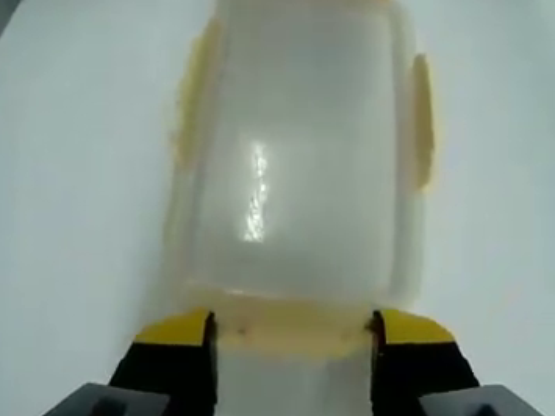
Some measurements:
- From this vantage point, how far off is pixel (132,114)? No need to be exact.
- 15 centimeters.
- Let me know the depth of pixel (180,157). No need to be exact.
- 14 centimeters.
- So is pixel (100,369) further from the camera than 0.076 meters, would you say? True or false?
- True.
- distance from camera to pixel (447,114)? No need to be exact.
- 16 centimeters.
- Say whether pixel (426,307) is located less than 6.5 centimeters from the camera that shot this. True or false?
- False.
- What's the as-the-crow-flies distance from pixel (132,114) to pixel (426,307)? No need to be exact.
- 17 centimeters.
